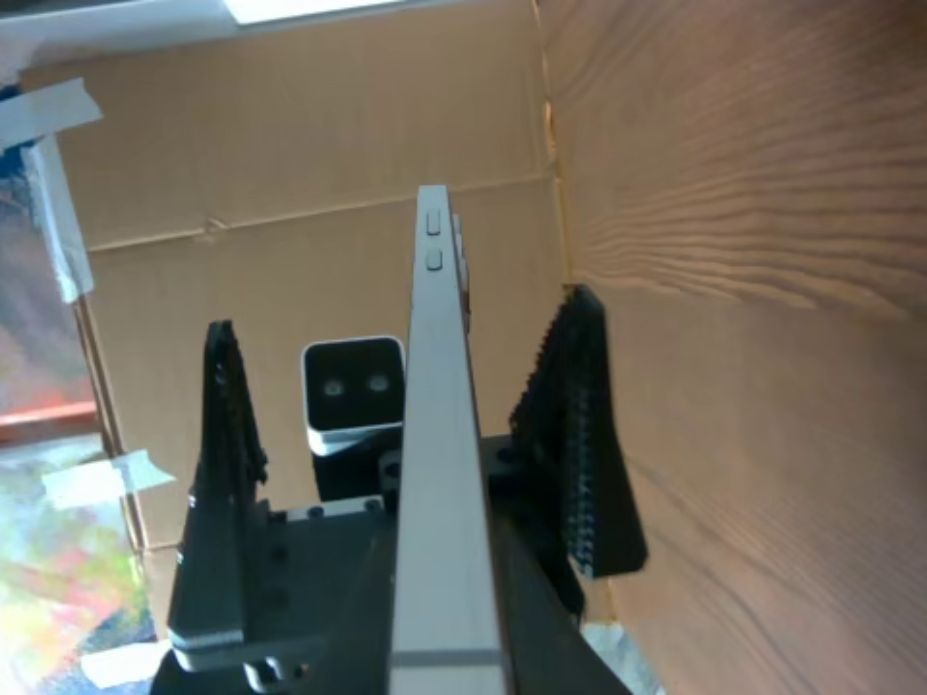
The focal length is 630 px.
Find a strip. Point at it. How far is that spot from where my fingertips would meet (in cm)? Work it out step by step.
Where the fingertips would meet: pixel (425, 574), depth ≈ 9.5 cm
Strip: pixel (82, 485), depth ≈ 75.2 cm
Ahead = object depth - fingertip depth = 75.2 - 9.5 = 65.7 cm
Right of the fingertips ≈ -41.6 cm
Down from the fingertips ≈ 13.5 cm
Total distance = √(ahead² + right² + down²) = √(65.7² + (-41.6)² + 13.5²) = 78.9 cm
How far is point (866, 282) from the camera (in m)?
0.29
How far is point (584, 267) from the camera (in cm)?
71.2
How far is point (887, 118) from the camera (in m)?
0.26
